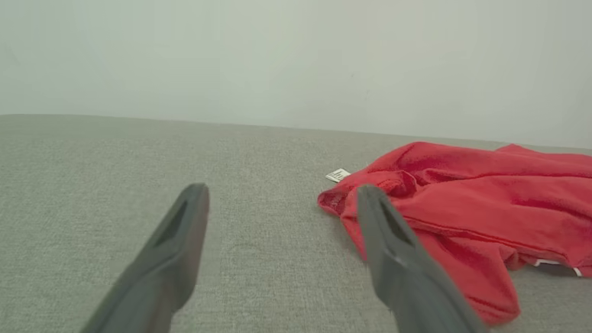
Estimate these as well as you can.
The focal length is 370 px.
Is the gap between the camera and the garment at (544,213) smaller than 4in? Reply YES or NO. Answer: NO
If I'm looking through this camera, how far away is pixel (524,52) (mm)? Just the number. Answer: 686
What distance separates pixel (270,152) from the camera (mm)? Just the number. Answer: 392
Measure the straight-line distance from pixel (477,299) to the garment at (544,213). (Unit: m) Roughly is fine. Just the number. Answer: 0.09
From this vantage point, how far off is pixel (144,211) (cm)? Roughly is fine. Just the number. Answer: 28
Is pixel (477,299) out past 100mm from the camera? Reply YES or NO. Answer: YES
